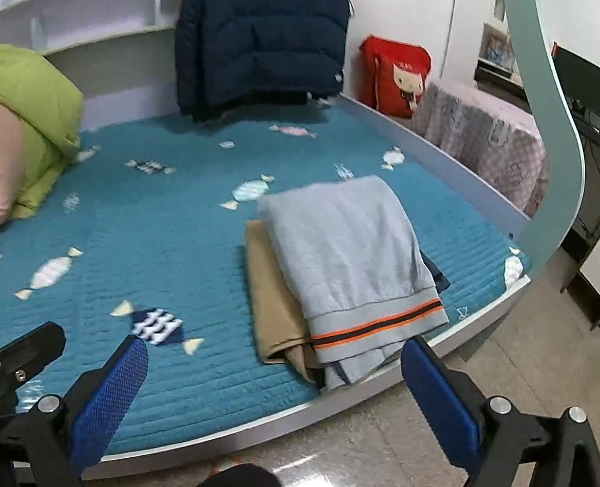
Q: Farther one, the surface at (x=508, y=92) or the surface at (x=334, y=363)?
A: surface at (x=508, y=92)
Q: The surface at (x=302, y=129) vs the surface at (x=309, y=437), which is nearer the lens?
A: surface at (x=309, y=437)
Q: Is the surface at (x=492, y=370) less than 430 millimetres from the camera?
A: no
